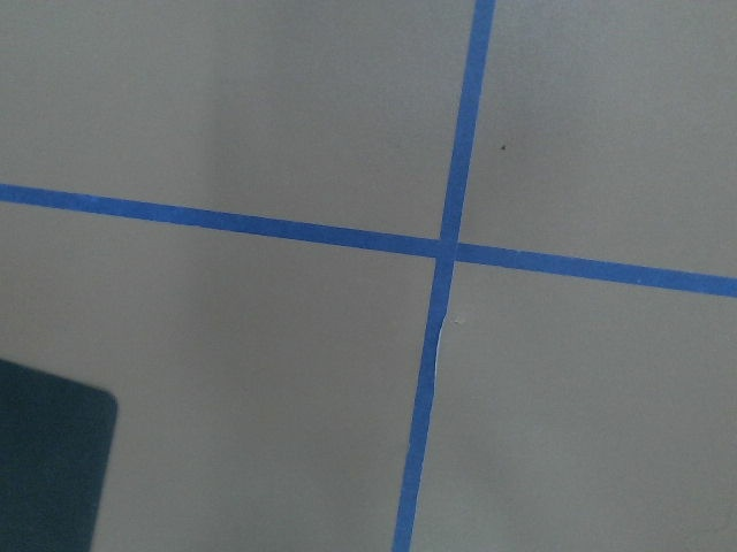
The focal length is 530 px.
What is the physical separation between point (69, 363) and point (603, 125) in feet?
1.074

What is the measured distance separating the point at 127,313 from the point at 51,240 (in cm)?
6.1

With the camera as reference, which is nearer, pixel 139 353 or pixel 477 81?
pixel 477 81

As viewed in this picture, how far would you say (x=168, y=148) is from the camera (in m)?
0.294

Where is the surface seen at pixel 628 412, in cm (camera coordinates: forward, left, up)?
(28.9, -14.1, -7.5)

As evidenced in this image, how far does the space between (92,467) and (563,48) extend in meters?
0.356

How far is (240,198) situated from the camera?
11.57 inches

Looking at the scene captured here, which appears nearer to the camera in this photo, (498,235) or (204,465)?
(498,235)

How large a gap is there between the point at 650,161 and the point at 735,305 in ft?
0.291

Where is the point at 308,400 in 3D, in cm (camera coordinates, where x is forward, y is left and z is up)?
(30.3, 3.5, -7.2)

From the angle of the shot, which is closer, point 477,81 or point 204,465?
point 477,81

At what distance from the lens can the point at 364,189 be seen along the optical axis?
28.8cm

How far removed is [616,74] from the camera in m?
0.271

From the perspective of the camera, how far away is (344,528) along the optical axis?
310 mm

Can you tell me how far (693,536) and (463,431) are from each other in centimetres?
14.0

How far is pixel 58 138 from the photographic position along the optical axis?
0.982ft

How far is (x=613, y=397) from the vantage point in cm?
28.9

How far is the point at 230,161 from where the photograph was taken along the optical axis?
29.2cm

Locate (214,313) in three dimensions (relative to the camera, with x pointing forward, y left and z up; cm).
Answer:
(30.2, 8.8, -2.2)

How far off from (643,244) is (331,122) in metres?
0.177

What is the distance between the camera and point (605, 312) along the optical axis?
0.933ft
